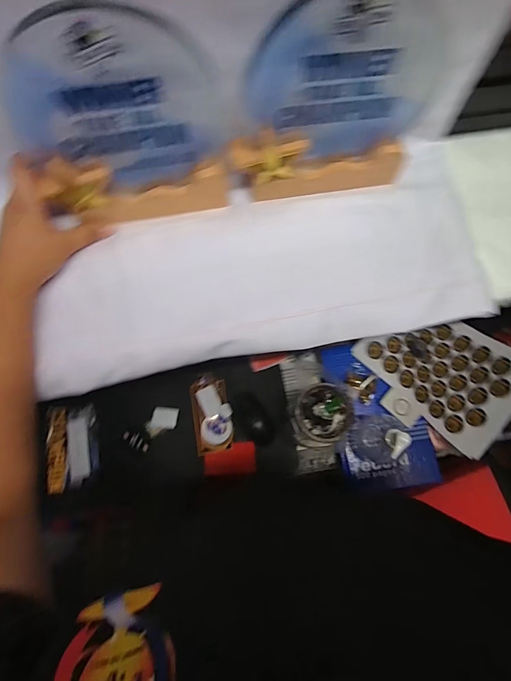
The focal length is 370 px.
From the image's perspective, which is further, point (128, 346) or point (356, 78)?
point (128, 346)

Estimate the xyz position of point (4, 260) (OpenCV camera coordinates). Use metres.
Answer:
(-0.237, -0.075, 0.351)

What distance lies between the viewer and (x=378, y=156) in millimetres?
409

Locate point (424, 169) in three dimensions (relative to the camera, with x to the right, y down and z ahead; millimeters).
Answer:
(201, -203, 440)

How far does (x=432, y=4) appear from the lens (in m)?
0.285

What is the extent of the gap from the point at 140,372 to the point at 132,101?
0.809 feet

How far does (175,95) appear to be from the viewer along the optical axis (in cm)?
31.8

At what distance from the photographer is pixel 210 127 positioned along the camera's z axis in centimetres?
35.5

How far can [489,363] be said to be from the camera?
72.8 centimetres

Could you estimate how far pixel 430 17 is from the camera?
29.3 cm

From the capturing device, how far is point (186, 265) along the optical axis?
39.8 cm

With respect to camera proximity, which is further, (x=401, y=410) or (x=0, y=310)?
(x=401, y=410)

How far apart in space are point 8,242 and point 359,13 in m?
0.356

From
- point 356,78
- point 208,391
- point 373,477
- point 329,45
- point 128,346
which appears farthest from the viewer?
point 208,391

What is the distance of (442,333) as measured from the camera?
0.786 metres

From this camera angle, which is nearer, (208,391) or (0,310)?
(0,310)

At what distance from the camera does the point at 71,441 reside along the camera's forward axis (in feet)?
2.442

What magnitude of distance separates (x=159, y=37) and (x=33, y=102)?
0.389ft

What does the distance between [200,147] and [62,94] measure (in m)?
0.125

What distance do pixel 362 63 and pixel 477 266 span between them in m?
0.235

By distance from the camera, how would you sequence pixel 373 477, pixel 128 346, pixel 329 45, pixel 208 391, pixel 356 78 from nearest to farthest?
1. pixel 329 45
2. pixel 356 78
3. pixel 128 346
4. pixel 373 477
5. pixel 208 391

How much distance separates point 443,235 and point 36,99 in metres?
0.414

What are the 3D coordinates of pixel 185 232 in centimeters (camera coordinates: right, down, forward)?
(-7.6, -11.8, 40.5)
